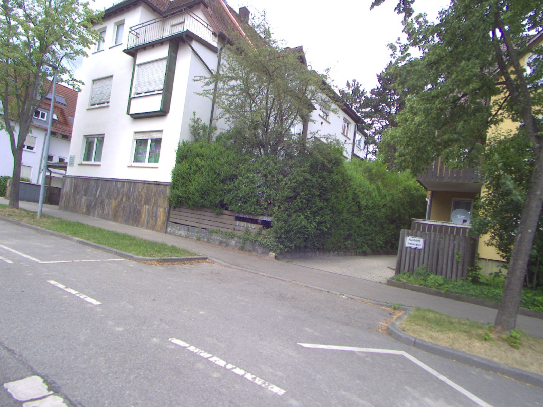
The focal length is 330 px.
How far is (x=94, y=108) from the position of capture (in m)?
18.7

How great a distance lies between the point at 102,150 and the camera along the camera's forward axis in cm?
1759

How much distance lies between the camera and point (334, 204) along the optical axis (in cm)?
1379

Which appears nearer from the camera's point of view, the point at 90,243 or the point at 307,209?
the point at 90,243

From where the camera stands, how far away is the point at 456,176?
1390 centimetres

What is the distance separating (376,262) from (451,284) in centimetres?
681

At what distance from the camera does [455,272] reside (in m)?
8.97

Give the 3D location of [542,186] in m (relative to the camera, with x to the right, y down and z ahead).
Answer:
(3.87, -0.23, 4.83)

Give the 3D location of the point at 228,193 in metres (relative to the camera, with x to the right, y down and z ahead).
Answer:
(-1.58, -0.35, 12.17)

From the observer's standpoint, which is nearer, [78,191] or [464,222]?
[464,222]

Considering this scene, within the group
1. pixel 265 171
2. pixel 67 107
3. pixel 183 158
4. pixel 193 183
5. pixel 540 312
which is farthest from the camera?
pixel 67 107

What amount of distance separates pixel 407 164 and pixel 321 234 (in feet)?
22.2

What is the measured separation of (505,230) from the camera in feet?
27.6

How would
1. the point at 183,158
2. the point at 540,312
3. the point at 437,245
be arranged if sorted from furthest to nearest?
1. the point at 183,158
2. the point at 437,245
3. the point at 540,312

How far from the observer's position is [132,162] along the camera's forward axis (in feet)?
53.4

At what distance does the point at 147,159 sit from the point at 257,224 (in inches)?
274

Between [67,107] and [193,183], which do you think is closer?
[193,183]

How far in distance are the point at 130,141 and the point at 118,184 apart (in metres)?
2.09

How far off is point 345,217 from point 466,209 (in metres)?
6.08

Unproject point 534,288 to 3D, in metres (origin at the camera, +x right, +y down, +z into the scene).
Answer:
(6.47, 2.02, 8.25)

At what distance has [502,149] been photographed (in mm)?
7320

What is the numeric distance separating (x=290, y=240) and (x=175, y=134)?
22.9ft

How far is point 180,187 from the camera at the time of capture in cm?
1329
